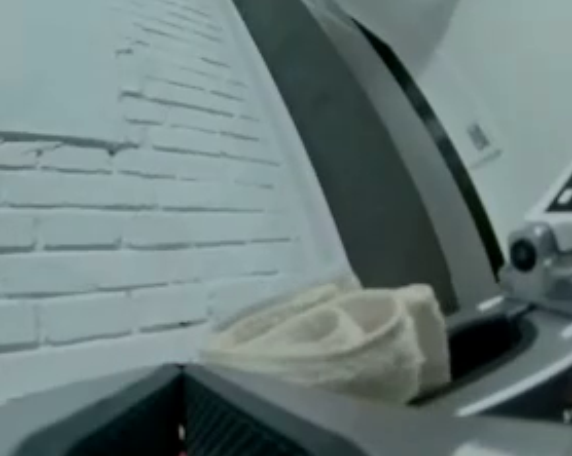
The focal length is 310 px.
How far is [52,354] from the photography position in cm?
28.6

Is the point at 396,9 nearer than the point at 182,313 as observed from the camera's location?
No

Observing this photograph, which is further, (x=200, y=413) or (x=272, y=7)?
(x=272, y=7)

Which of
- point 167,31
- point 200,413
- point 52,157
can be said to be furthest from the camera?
point 167,31

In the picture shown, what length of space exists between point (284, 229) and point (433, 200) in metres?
0.315

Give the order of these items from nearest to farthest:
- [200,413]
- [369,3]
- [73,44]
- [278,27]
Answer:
[200,413] < [73,44] < [278,27] < [369,3]

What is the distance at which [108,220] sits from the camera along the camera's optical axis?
39.9cm

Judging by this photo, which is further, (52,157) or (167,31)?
(167,31)

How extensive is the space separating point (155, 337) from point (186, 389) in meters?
0.343

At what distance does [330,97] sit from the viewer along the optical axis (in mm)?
739

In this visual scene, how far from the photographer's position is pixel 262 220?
25.05 inches

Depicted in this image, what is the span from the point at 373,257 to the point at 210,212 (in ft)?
1.164

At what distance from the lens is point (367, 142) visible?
686mm

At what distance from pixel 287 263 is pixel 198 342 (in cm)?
25.8

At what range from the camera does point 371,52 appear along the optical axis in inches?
38.22

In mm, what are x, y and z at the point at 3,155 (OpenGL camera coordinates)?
(-389, 105, -305)

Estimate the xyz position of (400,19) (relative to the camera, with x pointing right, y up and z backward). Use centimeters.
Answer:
(118.3, 186.8, -267.0)

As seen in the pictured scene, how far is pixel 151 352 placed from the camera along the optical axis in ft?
1.252

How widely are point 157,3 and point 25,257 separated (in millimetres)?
801

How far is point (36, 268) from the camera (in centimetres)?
30.2

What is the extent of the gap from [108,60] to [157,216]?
360 mm

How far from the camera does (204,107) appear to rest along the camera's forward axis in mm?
651

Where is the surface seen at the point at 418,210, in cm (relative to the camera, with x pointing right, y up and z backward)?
(25.6, 3.1, -62.2)
